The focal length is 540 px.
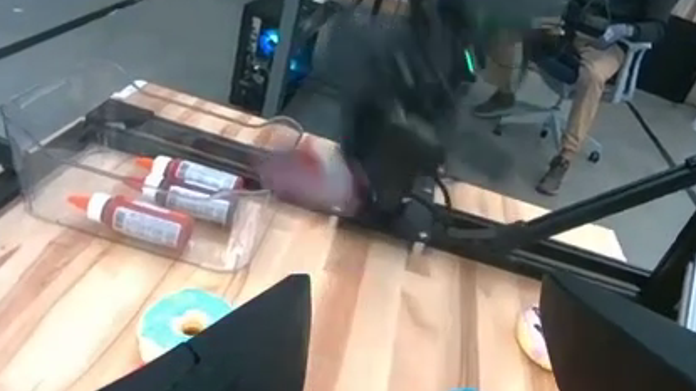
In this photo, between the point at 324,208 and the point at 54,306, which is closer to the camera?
the point at 54,306

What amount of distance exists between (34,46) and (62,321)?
2750mm

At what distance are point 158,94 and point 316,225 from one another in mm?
345

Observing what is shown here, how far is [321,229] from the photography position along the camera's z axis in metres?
0.646

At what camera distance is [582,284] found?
96 millimetres

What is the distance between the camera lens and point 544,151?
3033 millimetres

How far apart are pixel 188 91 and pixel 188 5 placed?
52.45 inches

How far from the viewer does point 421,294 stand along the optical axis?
590 millimetres

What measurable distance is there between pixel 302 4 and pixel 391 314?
157.6cm

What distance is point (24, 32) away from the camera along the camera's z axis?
9.309ft

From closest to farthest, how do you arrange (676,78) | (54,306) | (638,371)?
(638,371) → (54,306) → (676,78)

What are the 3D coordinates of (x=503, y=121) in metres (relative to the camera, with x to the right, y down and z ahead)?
(0.939, -0.442, 3.210)

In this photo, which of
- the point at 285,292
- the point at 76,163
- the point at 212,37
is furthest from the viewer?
the point at 212,37

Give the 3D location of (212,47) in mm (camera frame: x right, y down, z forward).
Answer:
(-797, -874, 3284)

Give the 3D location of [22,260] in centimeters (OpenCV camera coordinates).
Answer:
(-28.9, 5.8, 50.1)

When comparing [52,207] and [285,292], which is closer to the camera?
[285,292]

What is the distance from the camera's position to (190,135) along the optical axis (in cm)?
71.8

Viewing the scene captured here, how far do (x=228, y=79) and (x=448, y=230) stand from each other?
250.9cm

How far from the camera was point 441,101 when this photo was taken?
36.0 centimetres

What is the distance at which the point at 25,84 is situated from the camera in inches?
95.70

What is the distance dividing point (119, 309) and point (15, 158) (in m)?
0.179

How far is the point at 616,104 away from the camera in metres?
4.173

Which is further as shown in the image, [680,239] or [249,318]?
[680,239]
